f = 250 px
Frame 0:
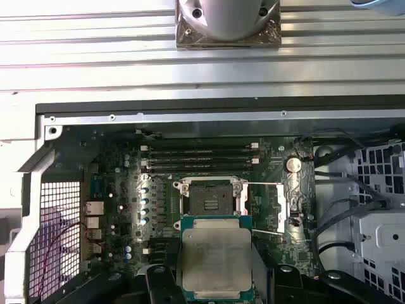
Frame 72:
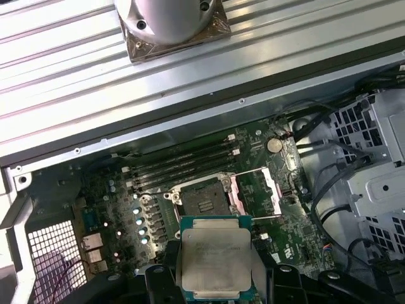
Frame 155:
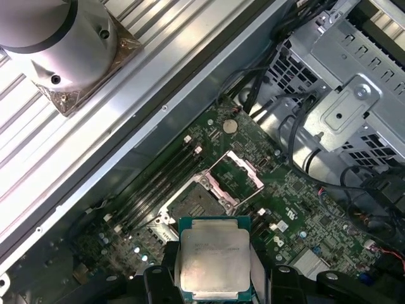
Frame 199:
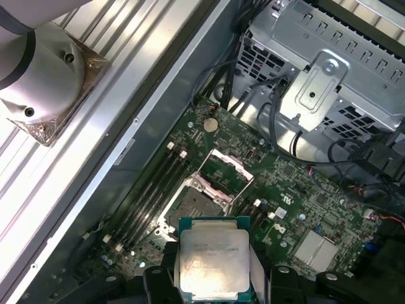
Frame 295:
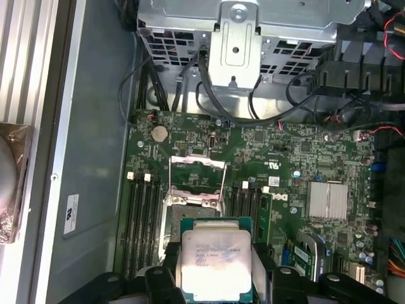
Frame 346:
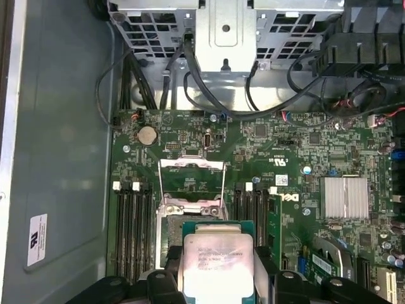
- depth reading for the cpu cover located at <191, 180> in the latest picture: 0.270 meters
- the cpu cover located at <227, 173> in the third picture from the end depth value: 0.343 meters
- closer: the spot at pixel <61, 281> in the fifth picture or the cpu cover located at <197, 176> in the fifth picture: the spot at pixel <61, 281> in the fifth picture
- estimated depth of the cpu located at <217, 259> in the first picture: 0.158 meters
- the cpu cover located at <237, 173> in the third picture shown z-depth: 0.343 meters
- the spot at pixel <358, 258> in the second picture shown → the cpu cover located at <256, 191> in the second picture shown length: 0.151 meters
